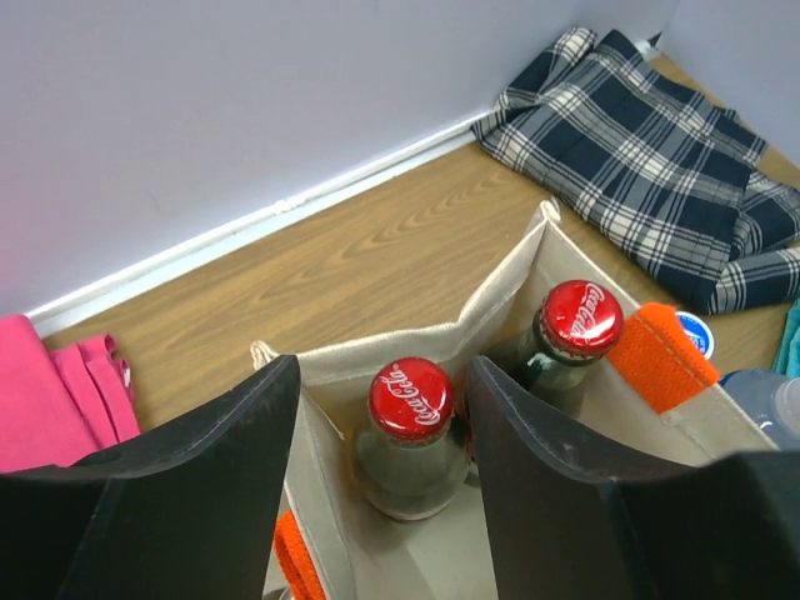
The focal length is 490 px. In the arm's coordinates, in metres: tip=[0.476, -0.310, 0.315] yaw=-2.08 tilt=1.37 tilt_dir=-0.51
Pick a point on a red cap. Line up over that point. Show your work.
Red cap: at (413, 390)
Going straight down, the gripper lands at: (383, 374)
Offset right in the picture ≈ 0.009 m
Offset up in the picture ≈ -0.005 m
Picture right, in the arm's axes = (cos(yaw), sin(yaw)) = (cos(-2.08), sin(-2.08)) = (-0.487, -0.873)
Picture up, in the arm's axes = (-sin(yaw), cos(yaw)) = (0.873, -0.487)
Move = offset right × picture right + offset up × picture up = 0.009 × (-0.487, -0.873) + (-0.005) × (0.873, -0.487) = (-0.009, -0.005) m
Goal = tip + move = (0.476, -0.310) + (-0.009, -0.005) = (0.467, -0.315) m
Length of the move = √((-0.009)² + (-0.005)²) = 0.010 m
Lined up before moving (within 0.02 m)? 0.010 < 0.02, so yes
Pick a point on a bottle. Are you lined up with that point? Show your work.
Bottle: at (409, 461)
Going straight down, the gripper lands at: (383, 374)
Offset right in the picture ≈ 0.008 m
Offset up in the picture ≈ -0.014 m
Picture right, in the arm's axes = (cos(yaw), sin(yaw)) = (cos(-2.08), sin(-2.08)) = (-0.487, -0.873)
Picture up, in the arm's axes = (-sin(yaw), cos(yaw)) = (0.873, -0.487)
Move = offset right × picture right + offset up × picture up = 0.008 × (-0.487, -0.873) + (-0.014) × (0.873, -0.487) = (-0.016, 0.000) m
Goal = tip + move = (0.476, -0.310) + (-0.016, 0.000) = (0.460, -0.310) m
Length of the move = √((-0.016)² + 0.000²) = 0.016 m
Lined up (within 0.02 m)? 0.016 < 0.02, so yes
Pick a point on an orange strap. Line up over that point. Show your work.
Orange strap: at (654, 356)
Going straight down, the gripper lands at: (383, 374)
Offset right in the picture ≈ 0.107 m
Offset up in the picture ≈ 0.021 m
Picture right, in the arm's axes = (cos(yaw), sin(yaw)) = (cos(-2.08), sin(-2.08)) = (-0.487, -0.873)
Picture up, in the arm's axes = (-sin(yaw), cos(yaw)) = (0.873, -0.487)
Move = offset right × picture right + offset up × picture up = 0.107 × (-0.487, -0.873) + 0.021 × (0.873, -0.487) = (-0.034, -0.104) m
Goal = tip + move = (0.476, -0.310) + (-0.034, -0.104) = (0.442, -0.414) m
Length of the move = √((-0.034)² + (-0.104)²) = 0.109 m
Lined up before moving (within 0.02 m)? 0.109 ≥ 0.02, so no
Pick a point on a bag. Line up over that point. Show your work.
Bag: at (331, 519)
Going straight down, the gripper lands at: (383, 374)
Offset right in the picture ≈ -0.021 m
Offset up in the picture ≈ -0.038 m
Picture right, in the arm's axes = (cos(yaw), sin(yaw)) = (cos(-2.08), sin(-2.08)) = (-0.487, -0.873)
Picture up, in the arm's axes = (-sin(yaw), cos(yaw)) = (0.873, -0.487)
Move = offset right × picture right + offset up × picture up = -0.021 × (-0.487, -0.873) + (-0.038) × (0.873, -0.487) = (-0.023, 0.037) m
Goal = tip + move = (0.476, -0.310) + (-0.023, 0.037) = (0.453, -0.273) m
Length of the move = √((-0.023)² + 0.037²) = 0.044 m
Lined up before moving (within 0.02 m)? 0.044 ≥ 0.02, so no
